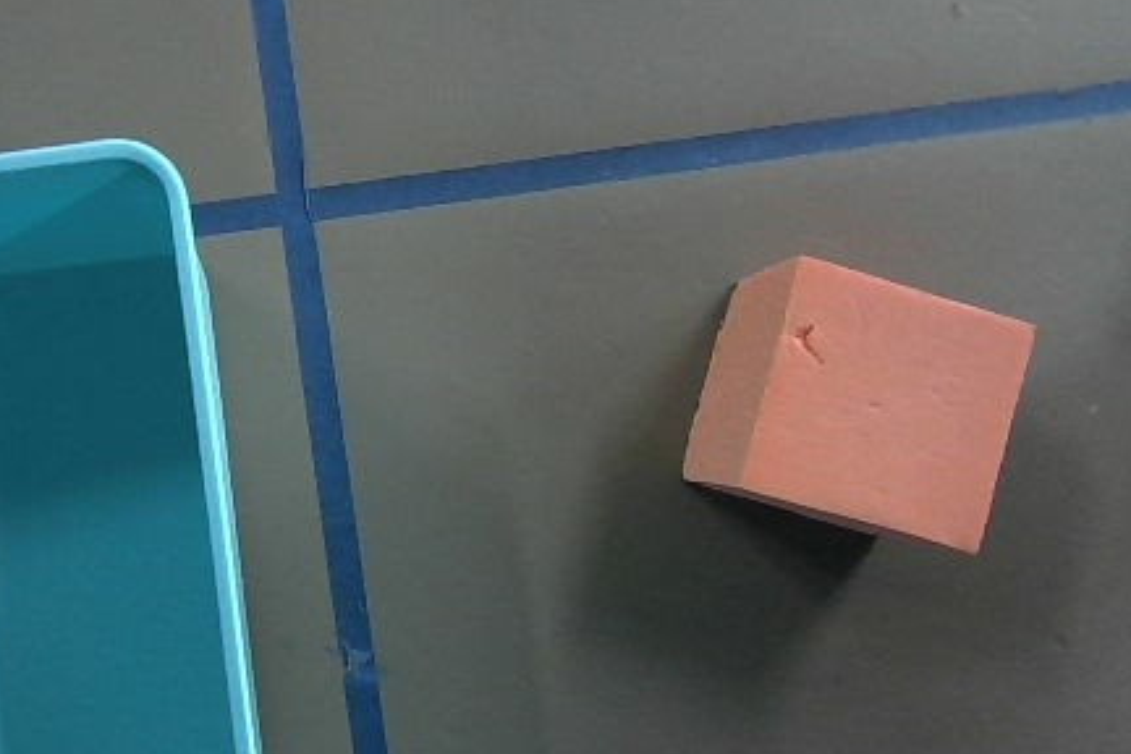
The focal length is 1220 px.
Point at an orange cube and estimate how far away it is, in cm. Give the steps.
Pixel: (862, 394)
Edge pixels: (714, 359), (1003, 441)
Size in pixels = sqrt((1003 - 714)^2 + (441 - 359)^2) = 300 px
Physical size: about 7.8 cm
Depth = focal length * physical size / size in pixels = 1220 * 7.8 / 300 = 31.7 cm
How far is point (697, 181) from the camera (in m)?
0.37
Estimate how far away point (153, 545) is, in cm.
35.7
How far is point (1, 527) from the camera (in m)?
0.36
